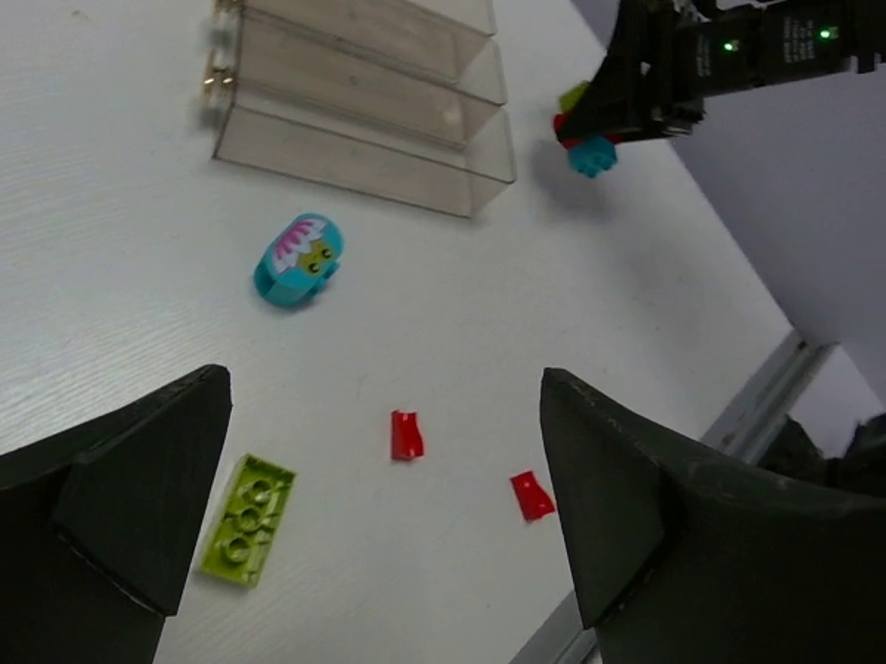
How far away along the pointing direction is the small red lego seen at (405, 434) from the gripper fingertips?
10.3 cm
